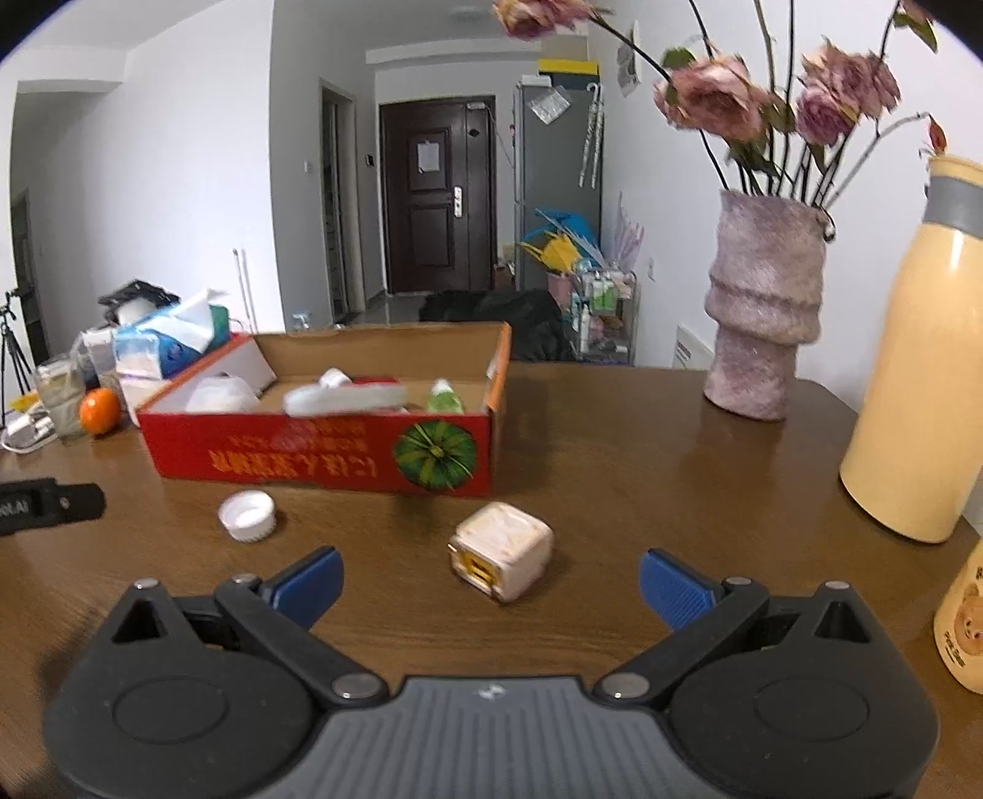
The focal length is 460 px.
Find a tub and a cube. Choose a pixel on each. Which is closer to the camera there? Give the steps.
Tub: at (222, 394), depth: about 37.3 cm
Cube: at (501, 551), depth: about 24.1 cm
Comparison: 24.1 < 37.3
Answer: cube
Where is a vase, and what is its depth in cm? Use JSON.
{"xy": [762, 308], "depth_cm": 38.2}
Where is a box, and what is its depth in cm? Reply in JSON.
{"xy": [320, 455], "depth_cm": 32.3}
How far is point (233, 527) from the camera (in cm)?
28.0
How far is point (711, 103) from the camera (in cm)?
22.7
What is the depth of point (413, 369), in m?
0.524
